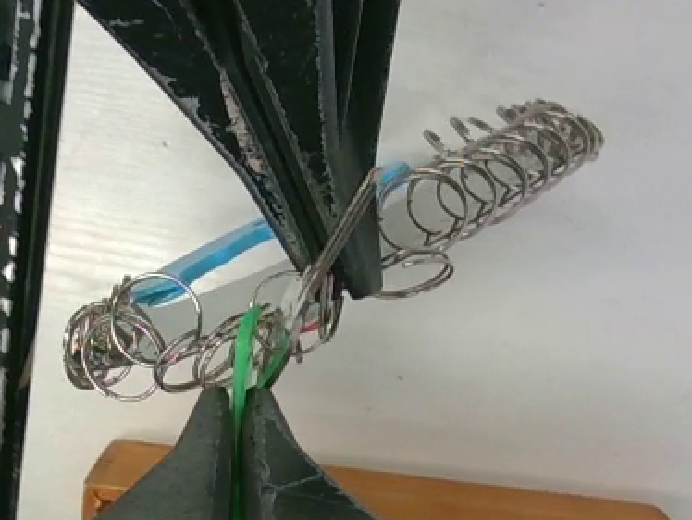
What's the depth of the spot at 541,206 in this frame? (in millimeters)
Approximately 325mm.
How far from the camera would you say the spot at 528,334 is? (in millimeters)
About 334mm from the camera.
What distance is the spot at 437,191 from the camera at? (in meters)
Approximately 0.312m.
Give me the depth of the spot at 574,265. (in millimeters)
The depth is 329mm.
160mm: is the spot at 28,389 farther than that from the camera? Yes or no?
Yes.
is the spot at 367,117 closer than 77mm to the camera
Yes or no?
No.
